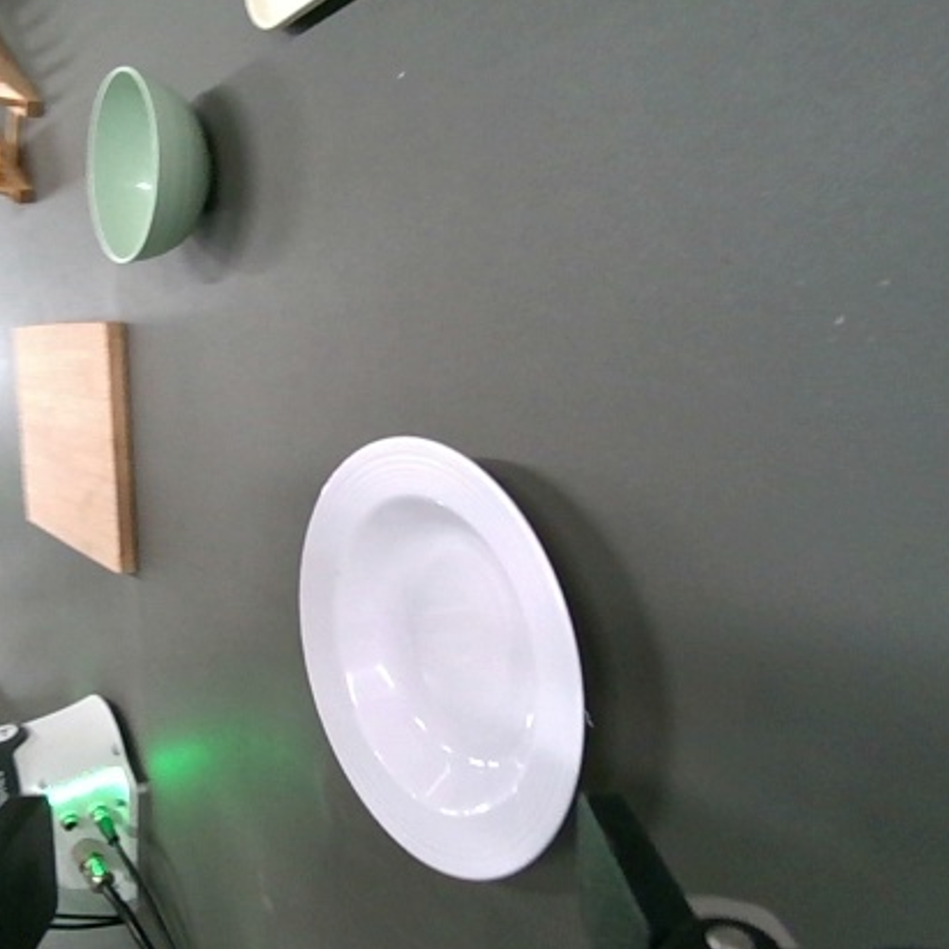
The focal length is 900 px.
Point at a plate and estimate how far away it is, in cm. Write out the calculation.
Position in the image: (435, 626)
Endpoints: (379, 441), (504, 876)
Size in pixels = √((504 - 379)² + (876 - 441)²) = 453 px
Actual size ≈ 21.2 cm
Depth = focal length × actual size / size in pixels = 900 × 21.2 / 453 = 42.1 cm
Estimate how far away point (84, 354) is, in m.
0.87
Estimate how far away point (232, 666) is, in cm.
69.5
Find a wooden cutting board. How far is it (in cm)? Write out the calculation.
Position in the image: (70, 365)
Endpoints: (69, 323), (80, 549)
Size in pixels = √((80 - 69)² + (549 - 323)²) = 226 px
Actual size ≈ 23.3 cm
Depth = focal length × actual size / size in pixels = 900 × 23.3 / 226 = 92.8 cm
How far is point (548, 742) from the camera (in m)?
0.38
